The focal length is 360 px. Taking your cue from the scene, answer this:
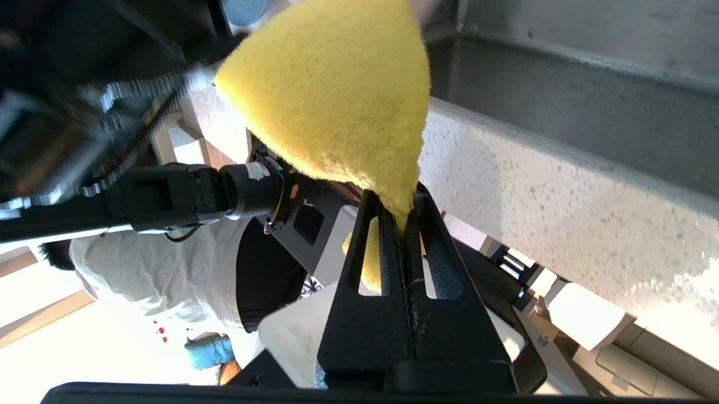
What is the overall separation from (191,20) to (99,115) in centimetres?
7.0

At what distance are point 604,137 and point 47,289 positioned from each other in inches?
160.58

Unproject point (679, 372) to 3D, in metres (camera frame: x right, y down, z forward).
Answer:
(0.892, 0.473, 1.016)

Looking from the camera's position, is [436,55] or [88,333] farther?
[88,333]

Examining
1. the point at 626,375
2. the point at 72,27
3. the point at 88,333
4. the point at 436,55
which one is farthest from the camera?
the point at 88,333

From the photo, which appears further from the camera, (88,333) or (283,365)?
(88,333)

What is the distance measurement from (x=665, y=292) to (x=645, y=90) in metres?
0.193

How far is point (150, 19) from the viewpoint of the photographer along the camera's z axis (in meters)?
0.143

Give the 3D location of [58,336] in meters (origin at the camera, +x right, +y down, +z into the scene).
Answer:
(-2.479, 1.087, 2.946)

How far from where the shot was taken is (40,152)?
0.580ft

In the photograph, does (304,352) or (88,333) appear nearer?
(304,352)

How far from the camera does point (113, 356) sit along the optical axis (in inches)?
122.53

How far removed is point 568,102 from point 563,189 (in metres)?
0.095

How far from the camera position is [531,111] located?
297 mm

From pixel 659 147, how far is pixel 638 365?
110.0cm

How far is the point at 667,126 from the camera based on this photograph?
27.5cm

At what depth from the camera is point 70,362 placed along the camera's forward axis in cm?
293.5

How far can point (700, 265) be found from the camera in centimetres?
22.3

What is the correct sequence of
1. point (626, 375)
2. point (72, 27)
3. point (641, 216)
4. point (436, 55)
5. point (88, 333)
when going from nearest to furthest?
point (72, 27) < point (641, 216) < point (436, 55) < point (626, 375) < point (88, 333)

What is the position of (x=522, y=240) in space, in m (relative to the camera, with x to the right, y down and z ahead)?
(0.138, 0.032, 0.311)

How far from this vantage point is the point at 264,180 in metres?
0.551

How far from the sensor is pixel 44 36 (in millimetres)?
154

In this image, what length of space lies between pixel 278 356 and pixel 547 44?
443 millimetres
